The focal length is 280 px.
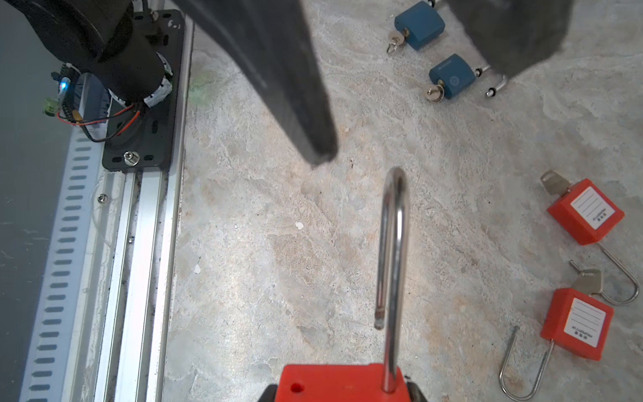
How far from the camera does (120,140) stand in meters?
0.332

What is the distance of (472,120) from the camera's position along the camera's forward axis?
0.317 meters

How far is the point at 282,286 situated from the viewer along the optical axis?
0.274 m

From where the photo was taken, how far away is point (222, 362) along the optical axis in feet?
0.835

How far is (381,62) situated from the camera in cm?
35.4

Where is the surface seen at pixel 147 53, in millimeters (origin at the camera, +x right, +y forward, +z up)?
(-178, 323, 139)

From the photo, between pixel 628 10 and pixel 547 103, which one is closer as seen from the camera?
pixel 547 103

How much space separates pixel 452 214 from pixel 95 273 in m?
0.367

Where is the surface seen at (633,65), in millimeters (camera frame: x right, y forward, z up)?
(351, 323, 141)

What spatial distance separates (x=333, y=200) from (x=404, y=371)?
169 millimetres

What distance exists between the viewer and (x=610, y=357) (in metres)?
0.224

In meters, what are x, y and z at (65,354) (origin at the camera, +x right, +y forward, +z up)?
(-0.245, 0.266, -0.138)

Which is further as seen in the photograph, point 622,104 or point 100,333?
point 622,104

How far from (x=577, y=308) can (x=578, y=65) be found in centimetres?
26.2

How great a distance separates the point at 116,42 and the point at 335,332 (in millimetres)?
326

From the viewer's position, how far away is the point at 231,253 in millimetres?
290

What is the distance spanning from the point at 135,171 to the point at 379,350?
0.313m

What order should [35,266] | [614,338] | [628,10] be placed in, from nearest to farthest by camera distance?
[614,338]
[35,266]
[628,10]

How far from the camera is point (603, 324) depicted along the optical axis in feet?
0.711

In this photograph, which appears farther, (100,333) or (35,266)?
(35,266)

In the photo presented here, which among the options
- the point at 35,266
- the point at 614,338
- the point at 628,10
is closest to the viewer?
the point at 614,338

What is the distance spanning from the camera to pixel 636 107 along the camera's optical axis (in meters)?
0.305

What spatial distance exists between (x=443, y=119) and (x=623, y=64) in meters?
0.213
